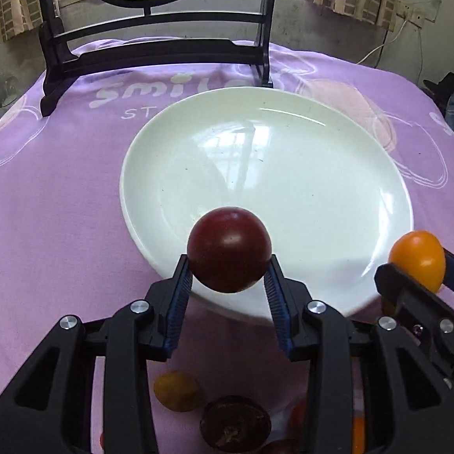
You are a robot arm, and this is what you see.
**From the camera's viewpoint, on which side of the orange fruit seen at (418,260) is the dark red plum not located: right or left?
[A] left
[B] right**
B

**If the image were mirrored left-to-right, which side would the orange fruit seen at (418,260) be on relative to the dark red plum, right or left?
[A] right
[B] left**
B

